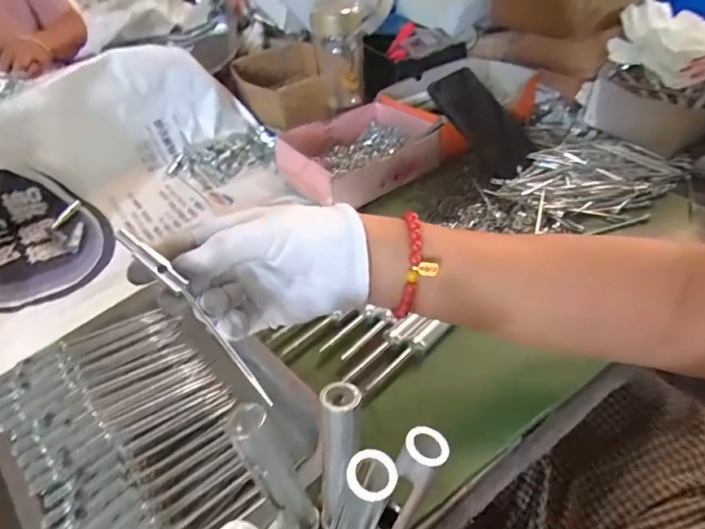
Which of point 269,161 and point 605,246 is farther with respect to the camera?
point 269,161

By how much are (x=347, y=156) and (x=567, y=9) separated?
0.364m

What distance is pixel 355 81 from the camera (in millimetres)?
658

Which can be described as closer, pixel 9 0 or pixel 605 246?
pixel 605 246

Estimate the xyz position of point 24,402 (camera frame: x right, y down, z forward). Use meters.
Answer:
(-0.239, 0.101, 0.343)

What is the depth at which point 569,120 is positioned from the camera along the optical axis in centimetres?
64.1

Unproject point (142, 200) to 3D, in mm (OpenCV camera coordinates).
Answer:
(-279, -85, 625)

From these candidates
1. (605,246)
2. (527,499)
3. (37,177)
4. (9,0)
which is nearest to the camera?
(605,246)

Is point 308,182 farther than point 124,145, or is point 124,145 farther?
point 124,145

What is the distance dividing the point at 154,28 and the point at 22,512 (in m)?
2.438

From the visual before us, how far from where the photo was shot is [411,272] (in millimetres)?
295

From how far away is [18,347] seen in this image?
17.42 inches

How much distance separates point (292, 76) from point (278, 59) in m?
0.040

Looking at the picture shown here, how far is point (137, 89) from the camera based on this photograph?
2.142 ft

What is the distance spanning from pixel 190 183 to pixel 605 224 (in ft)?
1.689

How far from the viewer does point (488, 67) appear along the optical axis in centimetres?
71.2

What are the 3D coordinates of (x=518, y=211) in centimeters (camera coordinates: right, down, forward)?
(18.2, -5.8, 51.5)

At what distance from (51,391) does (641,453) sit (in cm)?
53.7

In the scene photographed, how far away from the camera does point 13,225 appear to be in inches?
23.93

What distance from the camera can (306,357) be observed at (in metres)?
0.407

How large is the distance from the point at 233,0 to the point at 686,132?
0.906 meters

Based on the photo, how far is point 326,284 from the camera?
29.5 centimetres

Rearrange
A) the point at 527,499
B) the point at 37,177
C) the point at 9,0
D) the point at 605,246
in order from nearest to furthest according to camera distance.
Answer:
the point at 605,246 < the point at 527,499 < the point at 37,177 < the point at 9,0
